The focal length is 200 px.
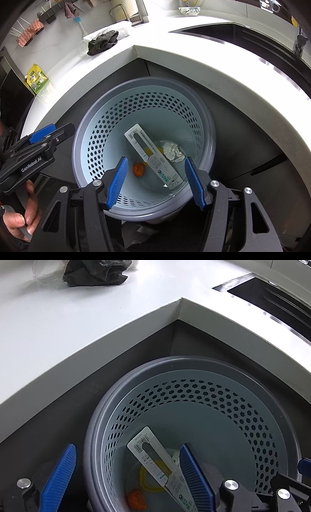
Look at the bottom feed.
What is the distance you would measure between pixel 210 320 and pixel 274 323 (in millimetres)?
115

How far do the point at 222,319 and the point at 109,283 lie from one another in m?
0.17

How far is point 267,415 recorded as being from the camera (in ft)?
0.82

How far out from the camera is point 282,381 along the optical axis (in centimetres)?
22.7

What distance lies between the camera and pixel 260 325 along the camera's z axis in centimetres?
23.7

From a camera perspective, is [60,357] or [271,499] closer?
[271,499]

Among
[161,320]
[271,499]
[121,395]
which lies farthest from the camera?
[161,320]

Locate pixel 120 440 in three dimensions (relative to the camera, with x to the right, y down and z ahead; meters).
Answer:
(-0.050, 0.079, 0.271)

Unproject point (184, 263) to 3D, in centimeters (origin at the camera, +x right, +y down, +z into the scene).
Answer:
(8.7, -32.2, 43.3)

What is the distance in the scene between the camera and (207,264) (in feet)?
1.55

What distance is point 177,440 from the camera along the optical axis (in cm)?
38.6

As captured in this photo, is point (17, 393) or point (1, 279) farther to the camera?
point (1, 279)

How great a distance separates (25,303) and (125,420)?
0.23m

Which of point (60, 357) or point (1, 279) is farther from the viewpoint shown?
point (1, 279)

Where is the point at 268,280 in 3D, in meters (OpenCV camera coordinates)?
(0.414, -0.371, 0.530)

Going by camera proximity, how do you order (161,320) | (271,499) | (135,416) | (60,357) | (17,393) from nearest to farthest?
(271,499) < (17,393) < (60,357) < (161,320) < (135,416)

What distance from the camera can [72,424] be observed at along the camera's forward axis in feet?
0.67

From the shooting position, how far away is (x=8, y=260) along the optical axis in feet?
1.28

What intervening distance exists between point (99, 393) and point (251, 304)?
0.947ft

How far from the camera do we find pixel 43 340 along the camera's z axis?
15.8 cm

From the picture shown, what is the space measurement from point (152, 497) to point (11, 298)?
1.529 ft

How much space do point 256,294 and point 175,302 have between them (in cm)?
49.0

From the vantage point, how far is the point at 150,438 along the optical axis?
1.098 feet
